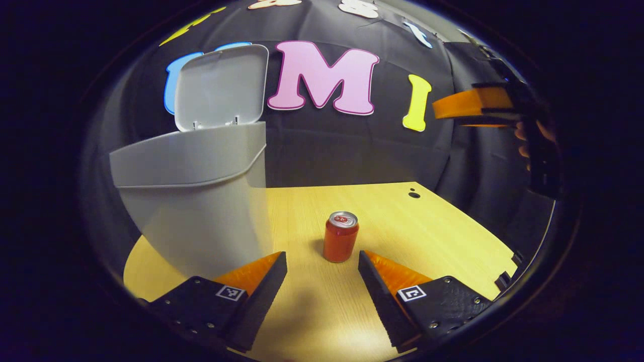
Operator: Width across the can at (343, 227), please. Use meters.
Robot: 0.060 m
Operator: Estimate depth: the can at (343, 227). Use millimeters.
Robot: 276 mm
